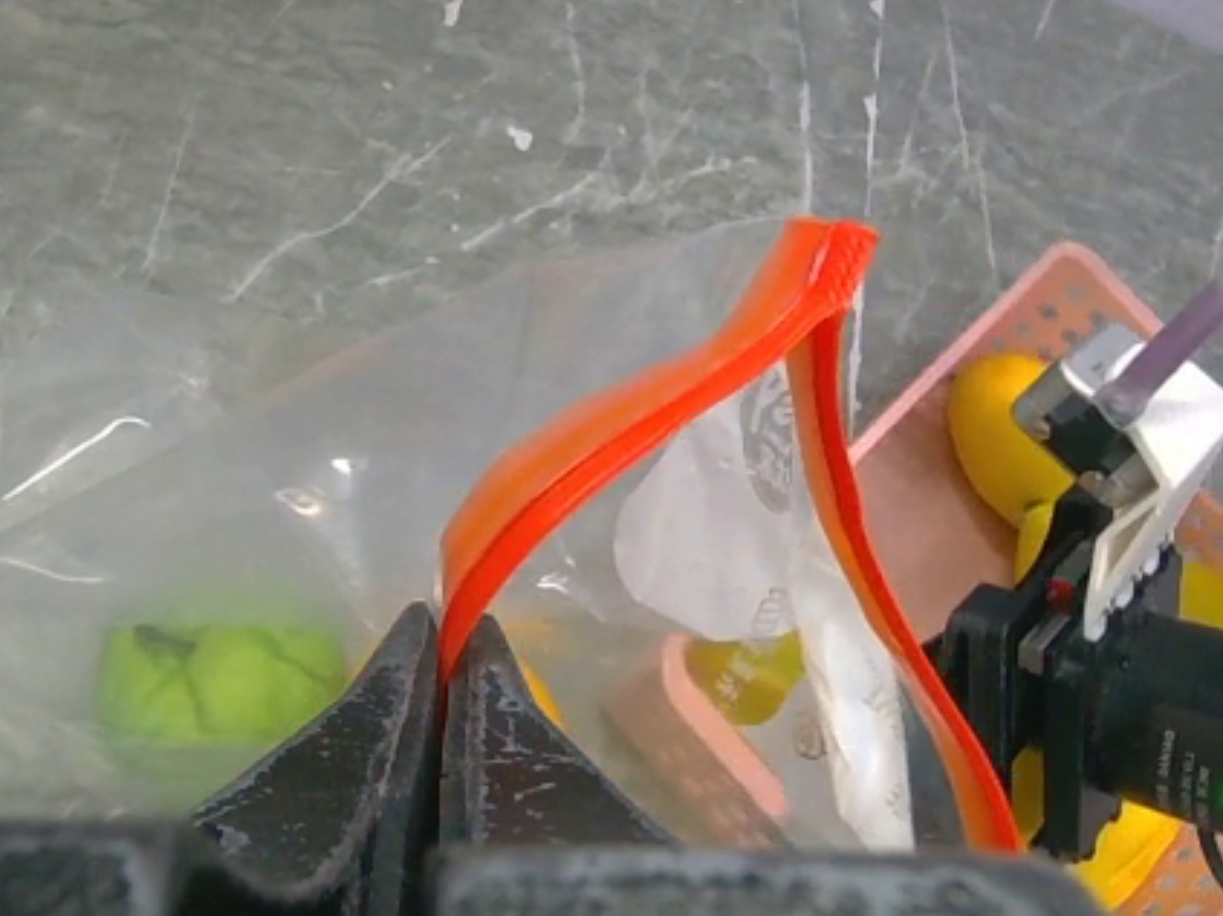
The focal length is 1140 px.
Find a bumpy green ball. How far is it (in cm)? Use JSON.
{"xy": [180, 683], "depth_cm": 38.8}
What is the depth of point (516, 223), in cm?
49.6
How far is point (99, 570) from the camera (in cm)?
39.4
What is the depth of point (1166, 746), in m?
0.31
